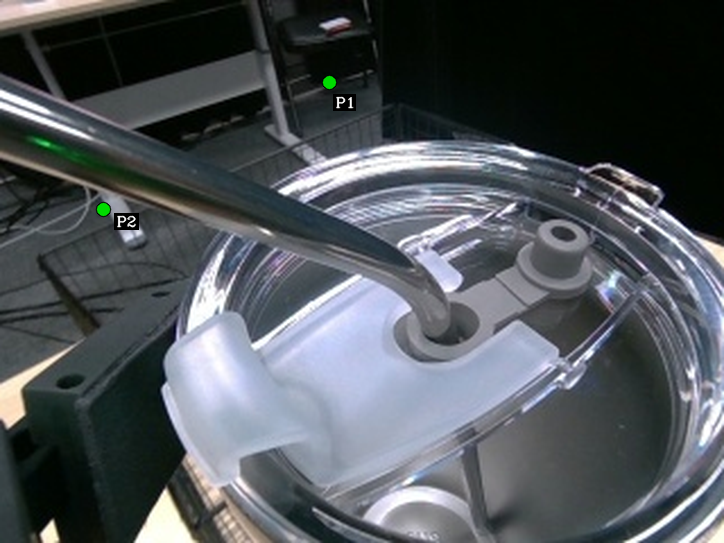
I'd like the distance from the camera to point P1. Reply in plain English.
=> 2.61m, roughly.
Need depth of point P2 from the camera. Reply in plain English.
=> It's 1.94m away.
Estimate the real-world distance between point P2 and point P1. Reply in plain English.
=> 1.29m
